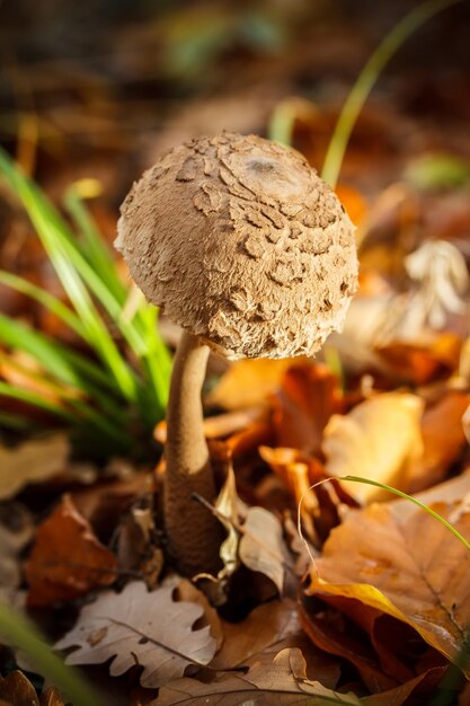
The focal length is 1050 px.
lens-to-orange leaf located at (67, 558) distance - 36.5 centimeters
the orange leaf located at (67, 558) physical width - 3.2 centimeters
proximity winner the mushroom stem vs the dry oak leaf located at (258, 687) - the dry oak leaf
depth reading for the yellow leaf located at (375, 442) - 38.7 centimeters
